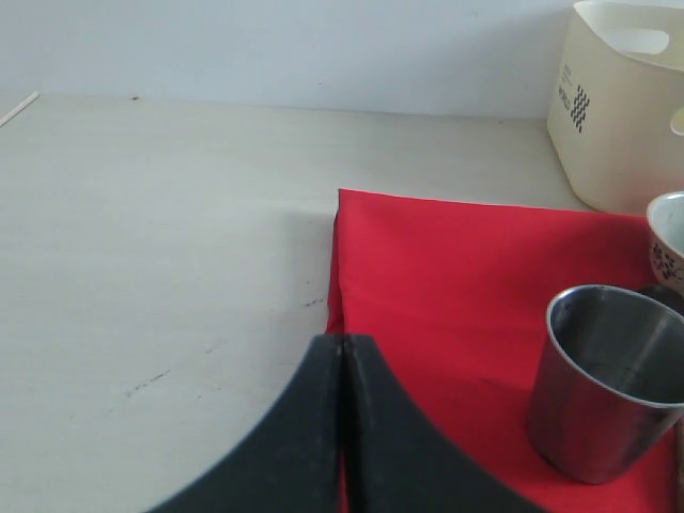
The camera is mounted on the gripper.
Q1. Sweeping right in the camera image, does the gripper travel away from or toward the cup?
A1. Toward.

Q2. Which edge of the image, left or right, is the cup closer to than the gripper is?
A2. Right.

